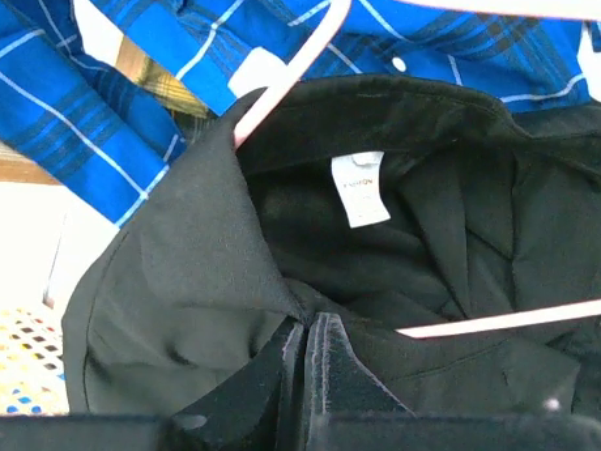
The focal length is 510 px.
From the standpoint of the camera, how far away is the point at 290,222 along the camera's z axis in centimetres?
24.1

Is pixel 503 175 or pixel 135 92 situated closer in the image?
pixel 503 175

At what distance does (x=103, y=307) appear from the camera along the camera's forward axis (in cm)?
18.6

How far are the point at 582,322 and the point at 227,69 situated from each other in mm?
287

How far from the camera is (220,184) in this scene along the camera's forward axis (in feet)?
0.496

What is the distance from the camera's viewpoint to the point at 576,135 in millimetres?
286

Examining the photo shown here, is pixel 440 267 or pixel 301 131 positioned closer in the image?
pixel 301 131

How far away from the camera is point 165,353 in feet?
0.610

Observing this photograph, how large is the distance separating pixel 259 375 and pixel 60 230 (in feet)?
1.946

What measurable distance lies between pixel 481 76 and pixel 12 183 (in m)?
0.309

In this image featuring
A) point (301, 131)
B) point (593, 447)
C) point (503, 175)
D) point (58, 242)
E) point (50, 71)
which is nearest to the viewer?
point (593, 447)

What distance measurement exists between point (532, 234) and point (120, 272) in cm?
25.8

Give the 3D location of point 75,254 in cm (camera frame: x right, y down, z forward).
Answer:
(-26.0, 3.4, 60.8)

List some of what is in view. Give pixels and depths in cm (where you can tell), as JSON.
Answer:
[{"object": "thin pink hanger", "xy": [566, 311]}, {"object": "shirt", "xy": [461, 203], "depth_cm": 30.5}]

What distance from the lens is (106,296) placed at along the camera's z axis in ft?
0.611

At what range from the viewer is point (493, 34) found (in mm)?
300

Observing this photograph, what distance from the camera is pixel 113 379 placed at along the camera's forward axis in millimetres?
189

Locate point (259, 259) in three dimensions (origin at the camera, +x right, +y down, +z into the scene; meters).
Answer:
(-0.011, 0.010, 0.145)
